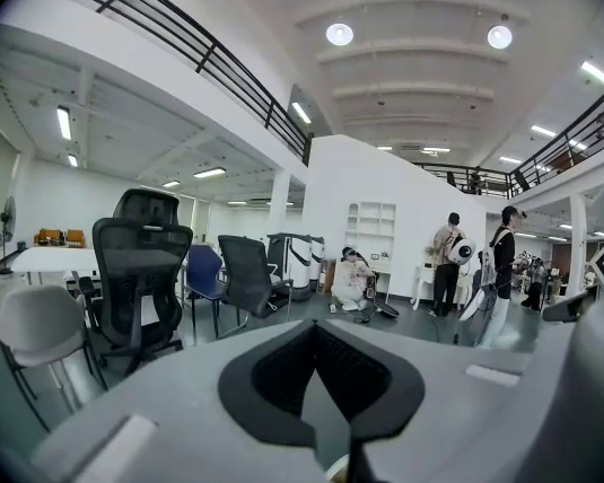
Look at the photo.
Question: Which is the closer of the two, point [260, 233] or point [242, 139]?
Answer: point [242, 139]

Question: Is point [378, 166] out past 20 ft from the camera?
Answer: nope

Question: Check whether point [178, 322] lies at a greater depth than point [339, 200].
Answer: nope

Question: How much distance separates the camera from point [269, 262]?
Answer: 9.1 ft

